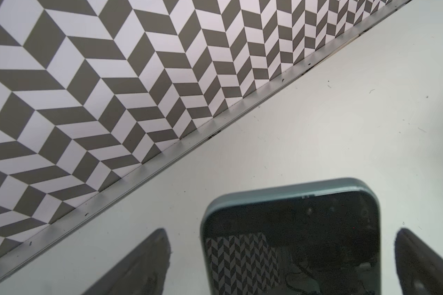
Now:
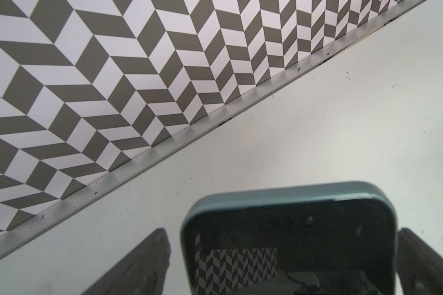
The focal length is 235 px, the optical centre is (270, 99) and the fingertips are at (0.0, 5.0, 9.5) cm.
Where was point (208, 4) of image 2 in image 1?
[195, 24]
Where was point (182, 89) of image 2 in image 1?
[171, 105]
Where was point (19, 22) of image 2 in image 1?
[13, 50]
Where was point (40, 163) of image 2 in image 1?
[29, 188]
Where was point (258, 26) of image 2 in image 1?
[243, 42]
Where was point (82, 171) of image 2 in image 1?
[71, 193]
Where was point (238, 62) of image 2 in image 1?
[224, 77]
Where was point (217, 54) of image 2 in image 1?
[204, 70]
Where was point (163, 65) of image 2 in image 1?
[152, 83]
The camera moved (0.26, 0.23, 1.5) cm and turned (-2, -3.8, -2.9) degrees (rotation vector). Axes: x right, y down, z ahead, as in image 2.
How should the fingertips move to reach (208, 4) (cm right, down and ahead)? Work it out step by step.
Same point in image 1: (195, 24)
Lens distortion: small
With the camera's turn undone = (195, 24) rotated by (2, 3.8, 2.9) degrees = (215, 13)
Parallax in y = 13 - 4 = 9 px, too small to triangulate
Estimated depth ≈ 22.2 cm
Right of the camera ≈ -5.8 cm
Down from the camera ≈ -8.5 cm
Offset = (right, down, depth) - fingertips = (-5.8, -8.5, 22.2) - (0.0, 5.0, 9.5) = (-5.8, -13.5, 12.7) cm
Between the fingers? no
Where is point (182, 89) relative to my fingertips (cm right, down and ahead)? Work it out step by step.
Same point in image 1: (171, 105)
Lens distortion: small
With the camera's turn undone = (171, 105) rotated by (2, 3.8, 2.9) degrees = (189, 92)
Parallax in x = 189 - 182 = 7 px, too small to triangulate
Estimated depth ≈ 26.2 cm
Right of the camera = (x - centre x) * depth / focal length = (182 - 270) * 26.2 / 235 = -9.8 cm
Down from the camera = (y - centre y) * depth / focal length = (89 - 99) * 26.2 / 235 = -1.1 cm
Offset = (right, down, depth) - fingertips = (-9.8, -1.1, 26.2) - (0.0, 5.0, 9.5) = (-9.8, -6.1, 16.7) cm
Between the fingers? no
